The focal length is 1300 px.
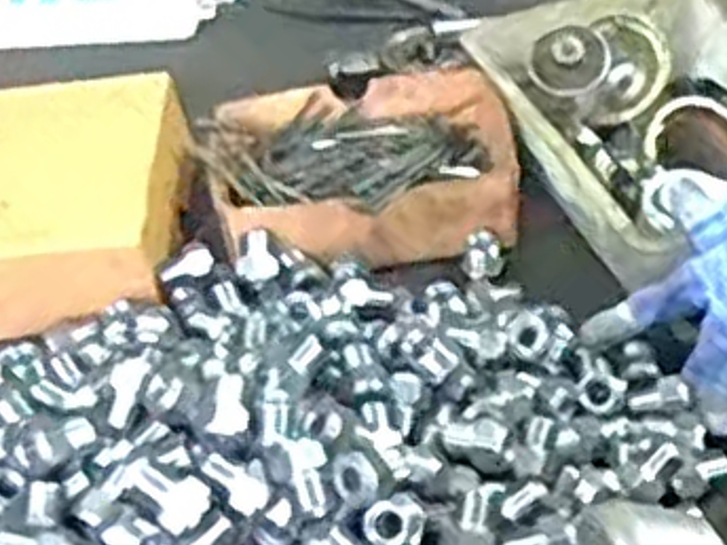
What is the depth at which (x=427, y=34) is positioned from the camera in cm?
88.3

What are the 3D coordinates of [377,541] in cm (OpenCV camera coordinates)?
(0.5, 10.4, 49.9)

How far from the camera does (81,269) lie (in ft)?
2.30

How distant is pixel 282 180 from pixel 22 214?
145 mm

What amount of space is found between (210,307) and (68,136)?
0.15 meters

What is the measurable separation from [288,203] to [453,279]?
10.6cm

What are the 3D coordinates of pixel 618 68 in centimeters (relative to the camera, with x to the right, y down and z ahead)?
(16.2, -13.0, 83.1)

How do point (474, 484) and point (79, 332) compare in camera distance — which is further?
point (79, 332)

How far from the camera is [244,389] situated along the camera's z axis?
20.94 inches

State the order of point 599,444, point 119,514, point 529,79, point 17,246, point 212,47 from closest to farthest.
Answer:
point 119,514 → point 599,444 → point 17,246 → point 529,79 → point 212,47

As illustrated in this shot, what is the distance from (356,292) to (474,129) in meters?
0.18

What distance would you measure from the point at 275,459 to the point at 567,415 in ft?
0.51

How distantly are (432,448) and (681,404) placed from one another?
13.4 centimetres

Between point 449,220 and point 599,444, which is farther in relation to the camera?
point 449,220

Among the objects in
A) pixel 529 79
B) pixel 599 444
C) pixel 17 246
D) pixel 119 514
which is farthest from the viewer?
pixel 529 79

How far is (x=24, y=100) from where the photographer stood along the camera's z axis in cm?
80.0

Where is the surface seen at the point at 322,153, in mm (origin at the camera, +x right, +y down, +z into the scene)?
(-24, -71, 786)

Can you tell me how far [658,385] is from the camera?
616 millimetres

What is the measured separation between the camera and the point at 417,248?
72.3 cm

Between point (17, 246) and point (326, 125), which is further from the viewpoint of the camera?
point (326, 125)

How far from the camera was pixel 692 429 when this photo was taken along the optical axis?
0.59m

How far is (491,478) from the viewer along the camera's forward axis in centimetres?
54.6

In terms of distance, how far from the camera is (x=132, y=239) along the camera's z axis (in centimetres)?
69.9
